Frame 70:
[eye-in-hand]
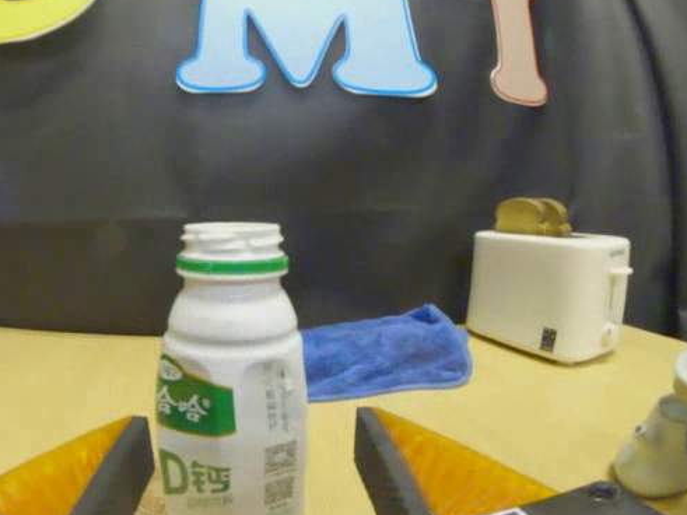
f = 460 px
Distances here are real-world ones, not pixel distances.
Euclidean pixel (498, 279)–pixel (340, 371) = 28.8 centimeters.
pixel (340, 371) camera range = 45.6 centimeters.
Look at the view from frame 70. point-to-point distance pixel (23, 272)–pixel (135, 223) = 19.0 centimeters.
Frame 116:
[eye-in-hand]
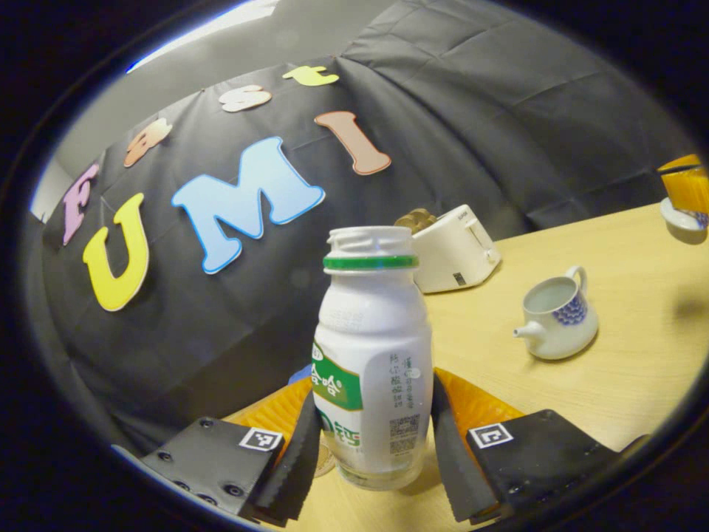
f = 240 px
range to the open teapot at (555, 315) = 15.5 centimeters.
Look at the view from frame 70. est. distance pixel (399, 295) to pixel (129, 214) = 39.9 centimeters.
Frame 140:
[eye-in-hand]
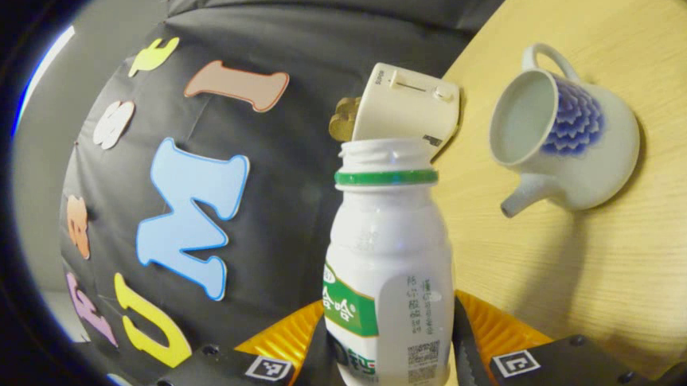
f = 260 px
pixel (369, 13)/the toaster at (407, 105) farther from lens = Pixel (369, 13).
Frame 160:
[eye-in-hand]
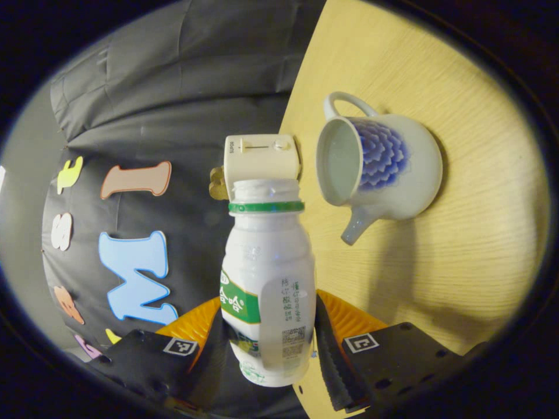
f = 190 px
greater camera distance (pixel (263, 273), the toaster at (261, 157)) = The toaster at (261, 157).
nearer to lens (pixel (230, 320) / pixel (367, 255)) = Pixel (230, 320).
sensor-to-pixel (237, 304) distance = 8.6 centimeters.
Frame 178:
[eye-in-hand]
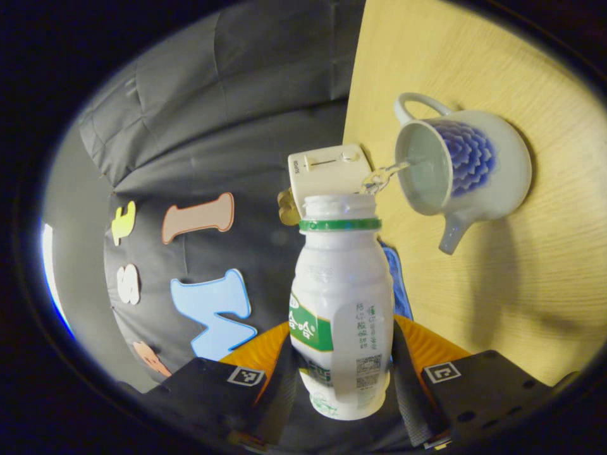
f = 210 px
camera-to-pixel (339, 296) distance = 8.2 centimeters.
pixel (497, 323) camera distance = 11.0 centimeters.
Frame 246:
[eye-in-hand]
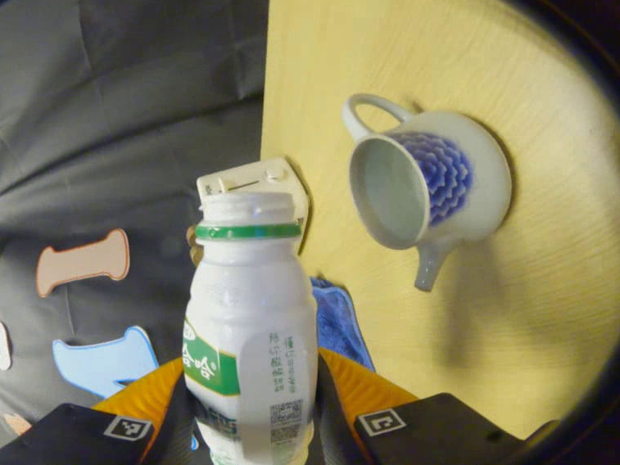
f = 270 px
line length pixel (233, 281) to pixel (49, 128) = 74.4 centimeters.
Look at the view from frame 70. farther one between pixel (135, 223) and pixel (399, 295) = Pixel (399, 295).
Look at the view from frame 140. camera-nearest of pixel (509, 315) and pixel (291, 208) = Pixel (509, 315).
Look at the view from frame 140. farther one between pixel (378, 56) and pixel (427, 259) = Pixel (378, 56).
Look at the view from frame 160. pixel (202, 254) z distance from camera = 48.7 centimeters.
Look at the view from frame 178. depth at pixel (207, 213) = 62.1 centimeters.
